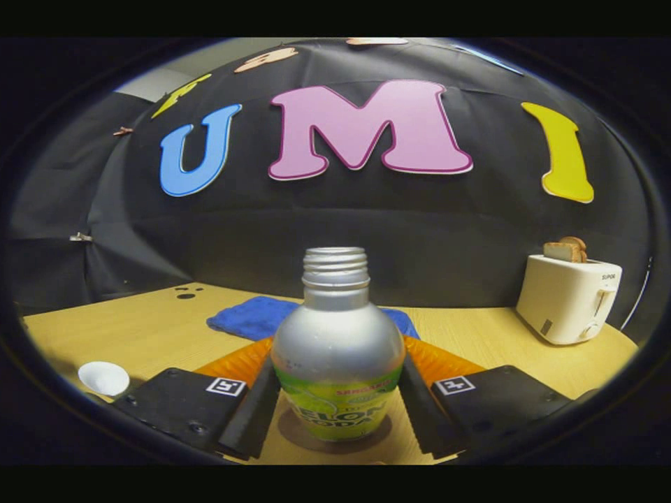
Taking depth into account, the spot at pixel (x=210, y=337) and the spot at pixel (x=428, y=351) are 34.0 cm apart.
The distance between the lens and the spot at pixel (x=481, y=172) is 29.5 cm.
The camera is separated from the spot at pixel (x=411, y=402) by 7.5 cm.
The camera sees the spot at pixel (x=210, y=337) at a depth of 30.3 cm.
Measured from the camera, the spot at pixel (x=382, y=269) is 40.7 cm away.
